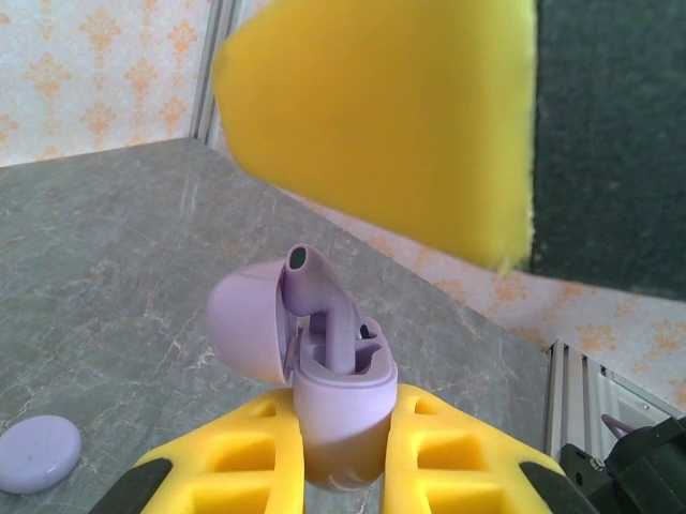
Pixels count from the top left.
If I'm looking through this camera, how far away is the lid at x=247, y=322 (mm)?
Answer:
76
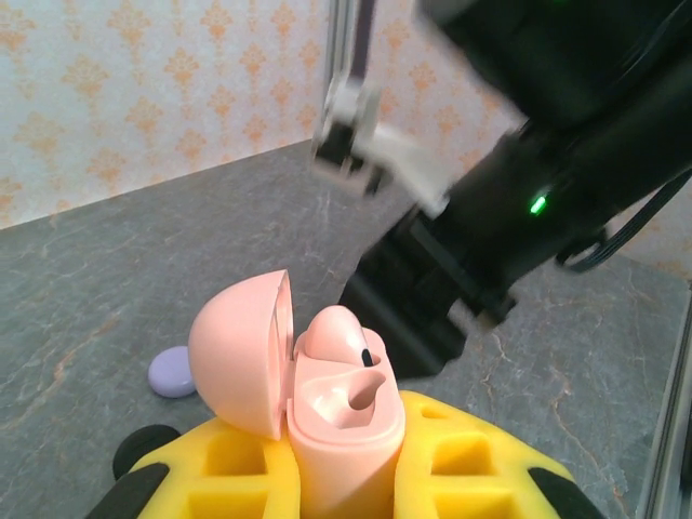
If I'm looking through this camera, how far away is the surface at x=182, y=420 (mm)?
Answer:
345
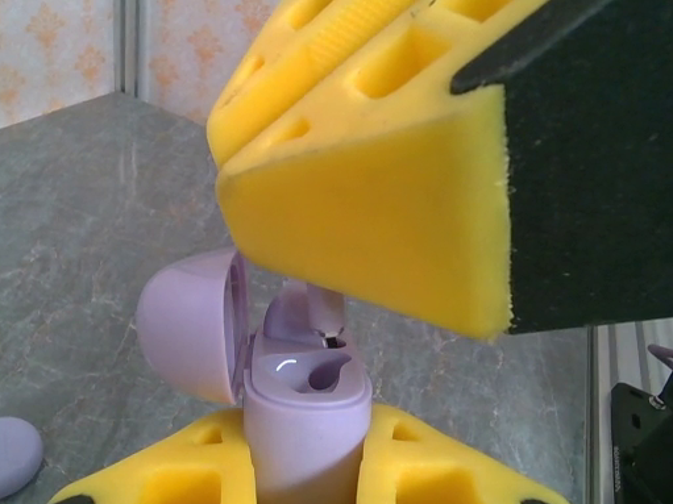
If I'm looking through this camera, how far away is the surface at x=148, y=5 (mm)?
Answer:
735
